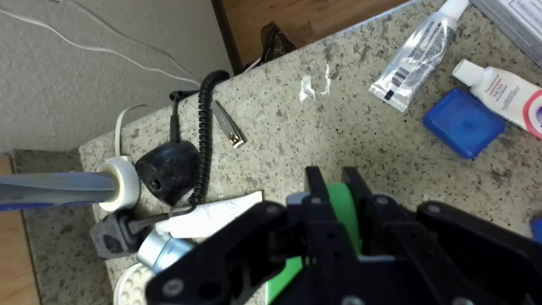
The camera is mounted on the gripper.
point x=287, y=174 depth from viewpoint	310 mm
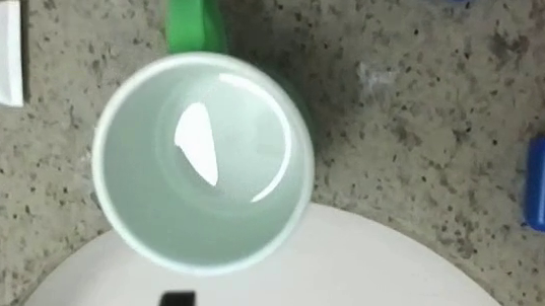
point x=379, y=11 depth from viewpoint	324 mm
